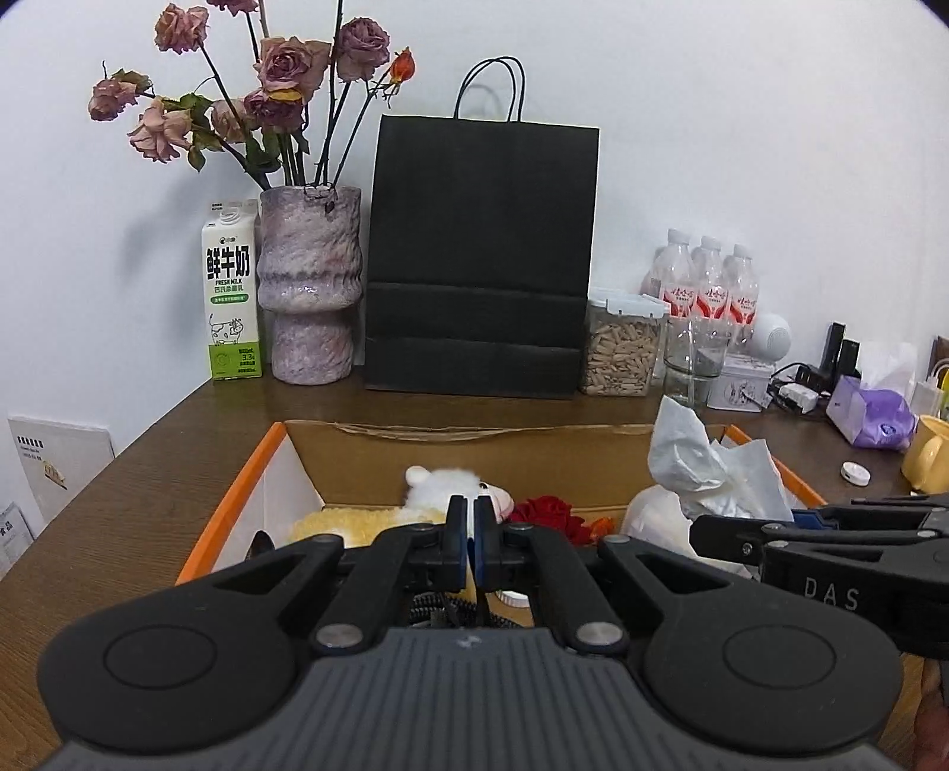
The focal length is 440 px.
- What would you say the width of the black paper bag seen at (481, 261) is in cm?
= 25.4
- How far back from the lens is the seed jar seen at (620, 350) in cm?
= 52.7
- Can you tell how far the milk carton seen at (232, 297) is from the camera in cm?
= 49.3
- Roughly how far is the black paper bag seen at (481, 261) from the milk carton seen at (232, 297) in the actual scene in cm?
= 31.5
